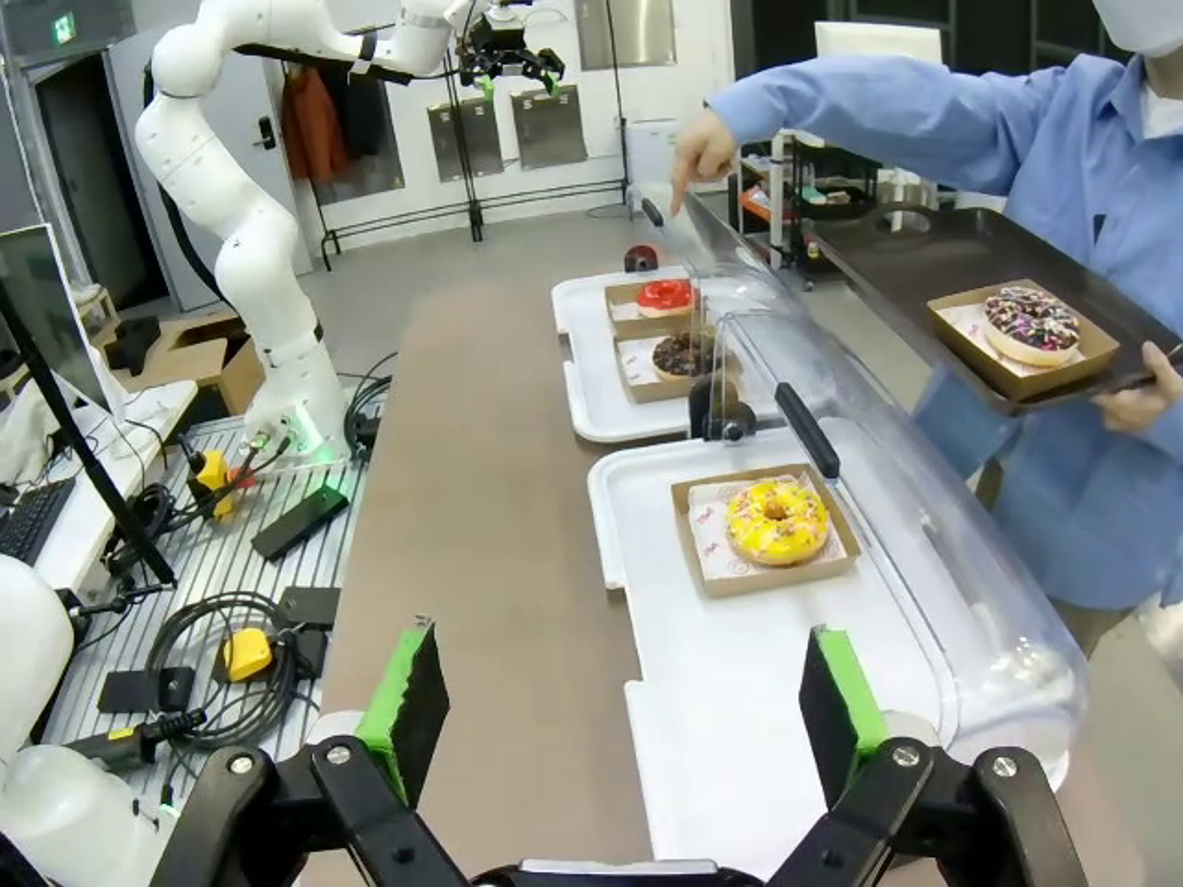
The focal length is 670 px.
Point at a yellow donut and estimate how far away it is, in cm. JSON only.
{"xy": [779, 522], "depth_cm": 57.8}
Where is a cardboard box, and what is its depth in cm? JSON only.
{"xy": [823, 568], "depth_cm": 54.7}
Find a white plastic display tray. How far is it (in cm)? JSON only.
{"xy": [725, 758], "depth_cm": 43.7}
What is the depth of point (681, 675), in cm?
49.9
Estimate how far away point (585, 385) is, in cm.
85.1
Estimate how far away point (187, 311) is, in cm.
384.6
